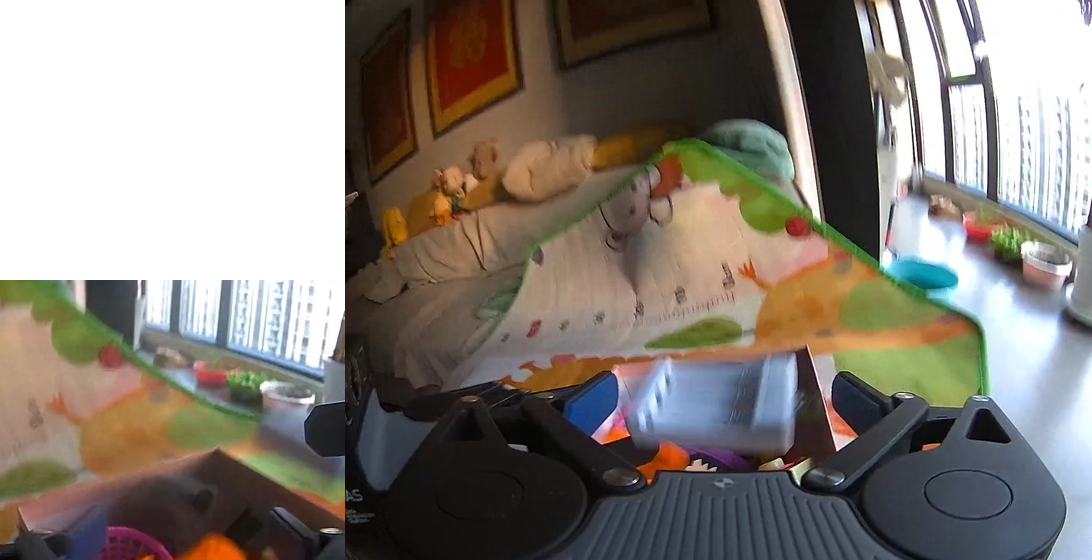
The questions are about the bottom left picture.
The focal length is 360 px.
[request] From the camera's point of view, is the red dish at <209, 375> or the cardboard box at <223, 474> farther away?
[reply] The red dish.
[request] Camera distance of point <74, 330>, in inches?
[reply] About 21.5 in.
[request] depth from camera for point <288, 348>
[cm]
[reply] About 251.1 cm.
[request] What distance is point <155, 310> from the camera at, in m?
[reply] About 3.625 m.
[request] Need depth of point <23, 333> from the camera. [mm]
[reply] About 507 mm.
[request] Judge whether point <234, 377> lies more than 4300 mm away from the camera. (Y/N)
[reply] N.
